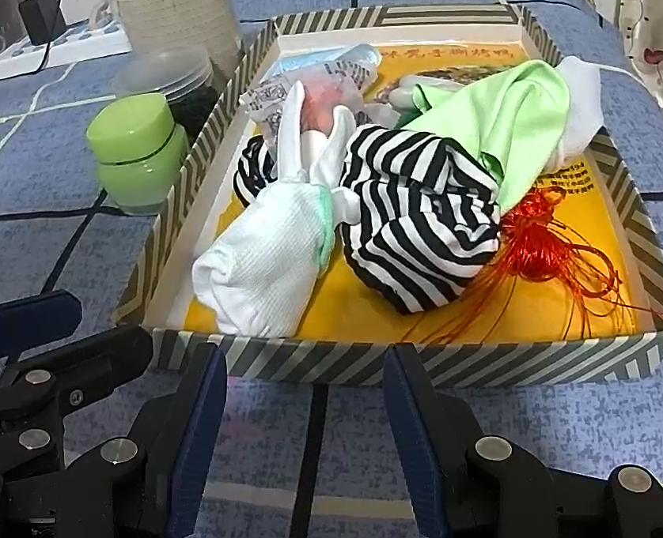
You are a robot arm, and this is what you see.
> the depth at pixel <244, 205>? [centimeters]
25.7
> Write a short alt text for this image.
Gripper facing a box of fabric items
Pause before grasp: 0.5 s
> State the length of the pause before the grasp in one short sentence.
The pause before the grasp is 0.5 s.
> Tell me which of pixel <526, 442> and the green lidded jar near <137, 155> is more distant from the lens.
green lidded jar near <137, 155>
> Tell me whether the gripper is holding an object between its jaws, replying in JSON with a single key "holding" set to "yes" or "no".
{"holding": "no"}
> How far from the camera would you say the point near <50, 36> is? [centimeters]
49.7
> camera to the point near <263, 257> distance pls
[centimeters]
17.9
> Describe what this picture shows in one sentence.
A robot gripper is in front of a shallow box with striped edges that holds a white cloth item, black-and-white striped fabric, a green cloth and tangled red string, with jars beside it on a blue patterned cloth.
